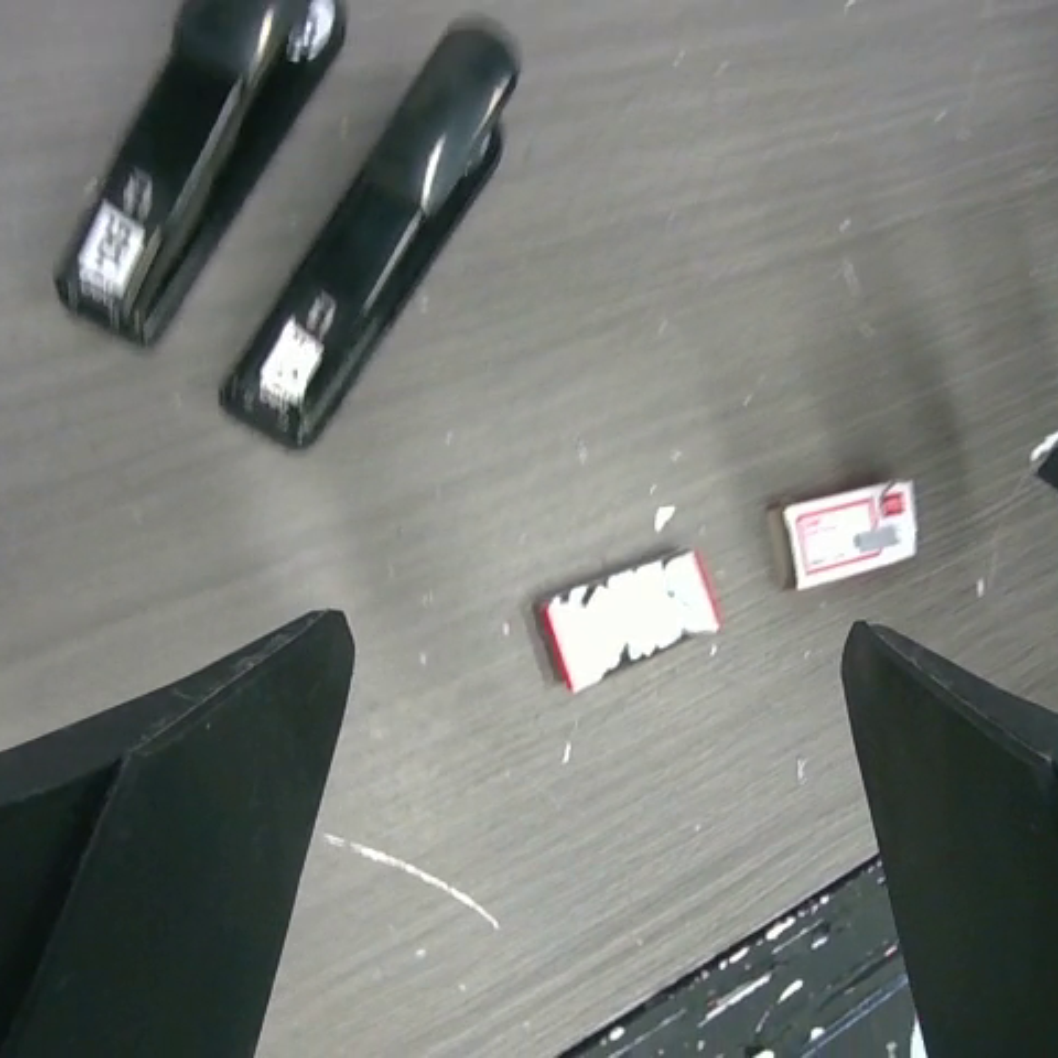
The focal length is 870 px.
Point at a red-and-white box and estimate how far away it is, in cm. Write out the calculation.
Location: (849, 534)
Edge pixels: (840, 495), (857, 574)
Size in pixels = sqrt((857 - 840)^2 + (574 - 495)^2) = 81 px
Physical size: about 3.7 cm
Depth = focal length * physical size / size in pixels = 870 * 3.7 / 81 = 39.7 cm
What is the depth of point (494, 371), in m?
0.344
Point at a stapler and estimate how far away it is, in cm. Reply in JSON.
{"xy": [437, 153], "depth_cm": 27.6}
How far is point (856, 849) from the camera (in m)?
0.411
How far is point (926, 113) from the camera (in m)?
0.433
